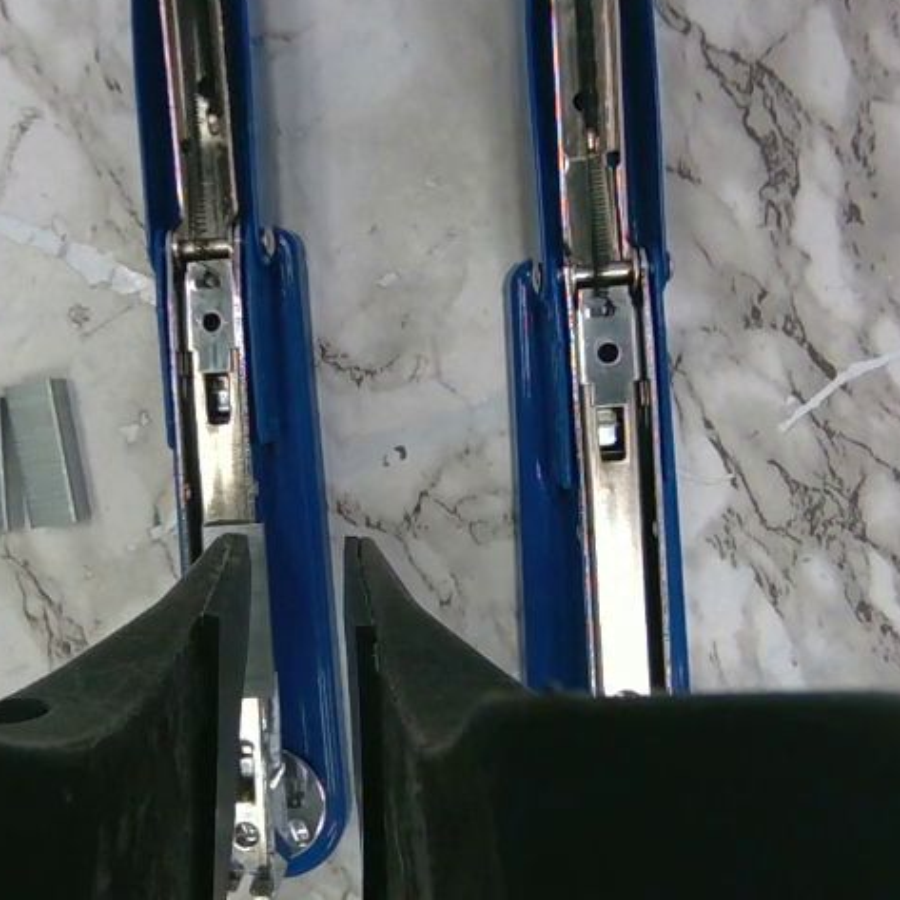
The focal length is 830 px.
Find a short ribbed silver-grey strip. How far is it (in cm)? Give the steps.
Location: (42, 396)
Edge pixels: (35, 380), (58, 523)
Apparent size = sqrt((58 - 35)^2 + (523 - 380)^2) = 145 px
True size ≈ 3.5 cm
Depth = focal length * true size / apparent size = 830 * 3.5 / 145 = 20.0 cm
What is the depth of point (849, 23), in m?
0.17
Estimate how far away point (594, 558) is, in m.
0.16
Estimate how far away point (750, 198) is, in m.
0.18
